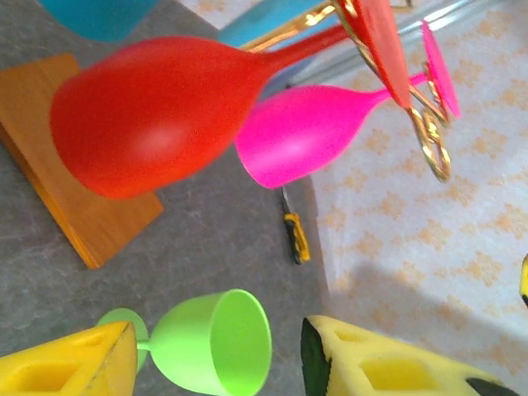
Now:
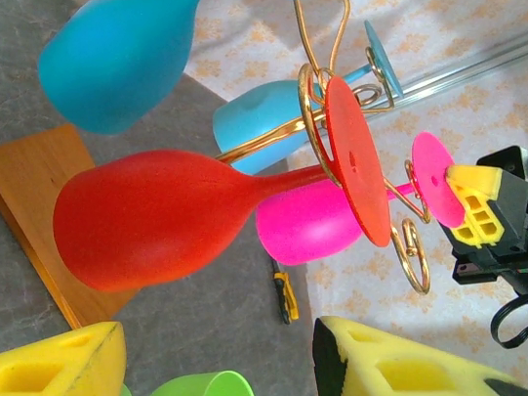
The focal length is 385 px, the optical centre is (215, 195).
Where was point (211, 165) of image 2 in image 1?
[213, 43]
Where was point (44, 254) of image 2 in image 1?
[49, 184]
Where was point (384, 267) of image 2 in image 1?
[396, 206]
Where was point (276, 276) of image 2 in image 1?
[287, 217]
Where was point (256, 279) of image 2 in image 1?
[266, 219]
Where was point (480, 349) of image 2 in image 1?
[492, 282]
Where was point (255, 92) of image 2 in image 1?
[261, 4]
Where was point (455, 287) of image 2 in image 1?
[469, 223]
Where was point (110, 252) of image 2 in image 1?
[110, 146]
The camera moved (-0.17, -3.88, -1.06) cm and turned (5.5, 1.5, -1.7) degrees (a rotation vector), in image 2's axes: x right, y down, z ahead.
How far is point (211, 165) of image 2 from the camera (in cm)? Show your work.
In image 1: (213, 43)
Lens distortion: small
Corrected for the turn = (213, 43) rotated by (-5.5, -1.5, 1.7) degrees = (207, 84)
Shift in y = 84 - 165 = -81 px
Pixels from centre = 84 - 195 = -111 px
Depth = (focal length * move down - pixels from centre * move ahead) / shift = (385 * (-3.88) - (-111) * (-1.06)) / (-81) = (-1493.8 - 117.66) / (-81) = -1611.46 / (-81) = 19.9 cm
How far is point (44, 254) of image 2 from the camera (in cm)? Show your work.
In image 1: (49, 184)
Lens distortion: small
Corrected for the turn = (49, 184) rotated by (-5.5, -1.5, 1.7) degrees = (37, 216)
Shift in y = 216 - 254 = -38 px
Pixels from centre = 216 - 195 = 21 px
Depth = (focal length * move down - pixels from centre * move ahead) / shift = (385 * (-3.88) - 21 * (-1.06)) / (-38) = (-1493.8 - (-22.26)) / (-38) = -1471.54 / (-38) = 38.7 cm
